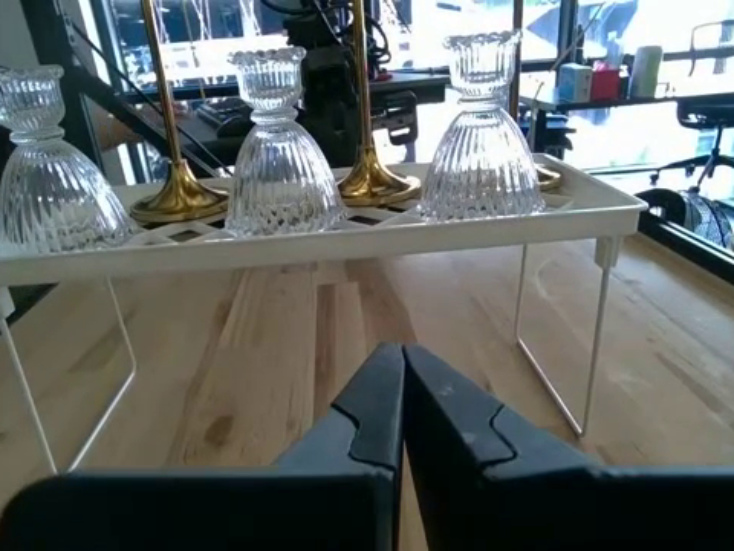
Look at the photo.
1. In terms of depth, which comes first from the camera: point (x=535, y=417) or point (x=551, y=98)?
point (x=535, y=417)
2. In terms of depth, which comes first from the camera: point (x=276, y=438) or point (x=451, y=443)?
point (x=451, y=443)
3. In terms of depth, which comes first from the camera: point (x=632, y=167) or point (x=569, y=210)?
point (x=569, y=210)
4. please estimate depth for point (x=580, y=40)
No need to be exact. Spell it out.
one hundred thirty-eight inches
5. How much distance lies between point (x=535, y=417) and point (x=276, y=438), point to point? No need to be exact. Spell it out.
seven inches
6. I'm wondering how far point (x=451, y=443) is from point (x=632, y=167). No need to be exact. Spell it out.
one hundred sixty-nine inches
